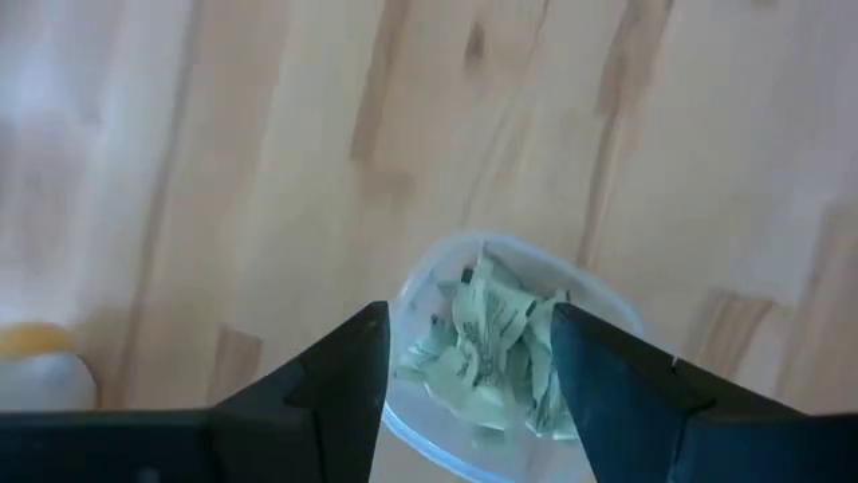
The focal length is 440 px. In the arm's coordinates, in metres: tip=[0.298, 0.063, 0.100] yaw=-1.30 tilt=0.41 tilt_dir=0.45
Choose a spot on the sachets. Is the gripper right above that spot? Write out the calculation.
Sachets: at (495, 362)
Where the gripper would land: (472, 305)
Error right in the picture: about 0.008 m
Error up in the picture: about -0.020 m
Picture right, in the arm's axes = (cos(yaw), sin(yaw)) = (cos(-1.30), sin(-1.30)) = (0.267, -0.964)
Picture up, in the arm's axes = (-sin(yaw), cos(yaw)) = (0.964, 0.267)
Move = error right * picture right + error up * picture up = 0.008 * (0.267, -0.964) + (-0.020) * (0.964, 0.267) = (-0.017, -0.013) m
Target = tip + move = (0.298, 0.063) + (-0.017, -0.013) = (0.281, 0.050) m
Length of the move = sqrt((-0.017)^2 + (-0.013)^2) = 0.021 m
Lined up (within 0.02 m)? 0.021 >= 0.02, so no
